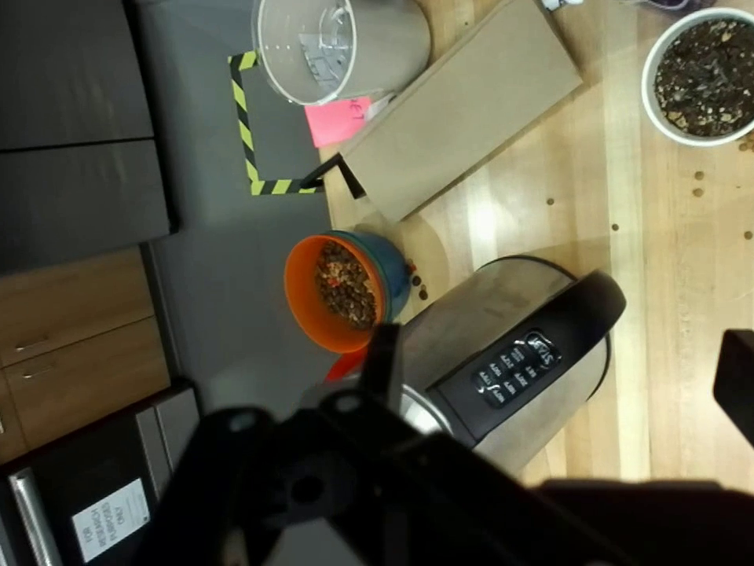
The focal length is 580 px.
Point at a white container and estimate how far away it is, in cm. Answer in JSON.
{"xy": [356, 53], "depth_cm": 40.7}
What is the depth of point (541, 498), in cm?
8.3
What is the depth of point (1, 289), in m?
1.86
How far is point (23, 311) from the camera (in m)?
1.93
